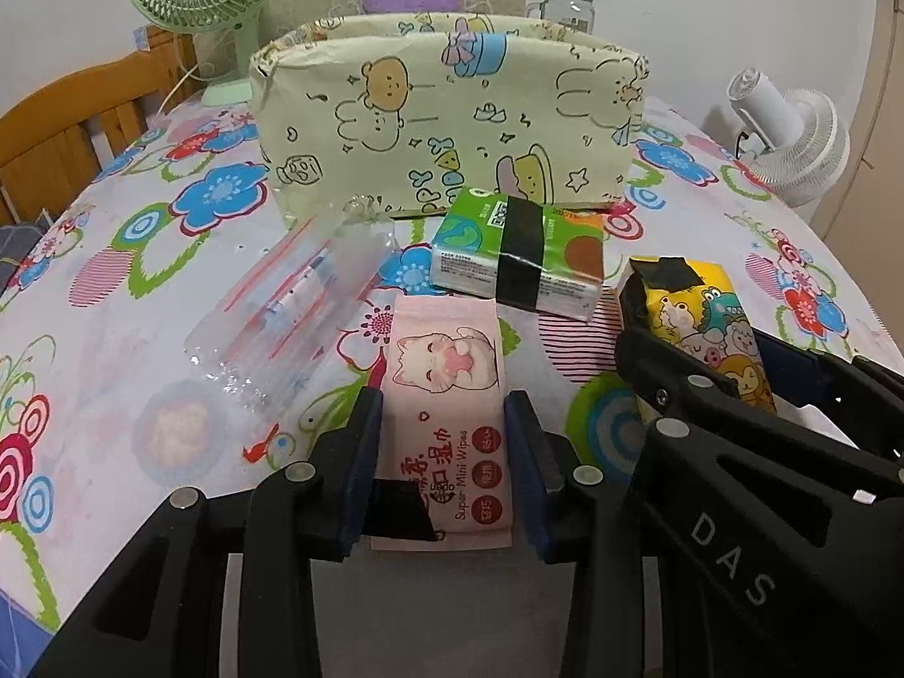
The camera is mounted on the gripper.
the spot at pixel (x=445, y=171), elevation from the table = 3.1 cm
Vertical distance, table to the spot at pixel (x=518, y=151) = 4.1 cm
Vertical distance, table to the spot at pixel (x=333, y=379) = 0.0 cm
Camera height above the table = 12.3 cm
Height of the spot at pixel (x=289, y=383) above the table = 0.0 cm
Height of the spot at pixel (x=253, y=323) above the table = 2.2 cm
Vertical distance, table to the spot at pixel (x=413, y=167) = 3.5 cm
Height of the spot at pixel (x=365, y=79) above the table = 8.2 cm
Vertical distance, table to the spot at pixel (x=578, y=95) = 7.3 cm
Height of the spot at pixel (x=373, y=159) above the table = 4.2 cm
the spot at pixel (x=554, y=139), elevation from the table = 4.9 cm
